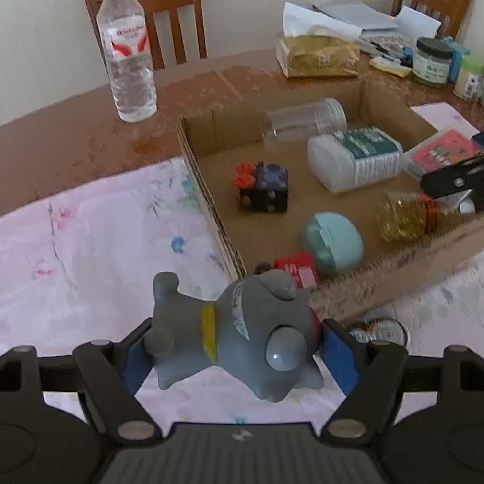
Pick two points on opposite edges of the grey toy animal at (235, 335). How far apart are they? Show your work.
True size ≈ 6.8 cm
Opposite edges: (144, 338), (320, 334)
Apparent size = √((320 − 144)² + (338 − 334)²) = 176 px
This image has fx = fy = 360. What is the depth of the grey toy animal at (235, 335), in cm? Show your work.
Distance from the camera = focal length × true size / apparent size = 360 × 6.8 / 176 = 13.9 cm
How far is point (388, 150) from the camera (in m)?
0.323
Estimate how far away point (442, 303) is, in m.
0.280
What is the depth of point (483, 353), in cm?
24.7
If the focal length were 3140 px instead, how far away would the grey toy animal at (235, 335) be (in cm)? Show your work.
Distance from the camera = focal length × true size / apparent size = 3140 × 6.8 / 176 = 121.3 cm
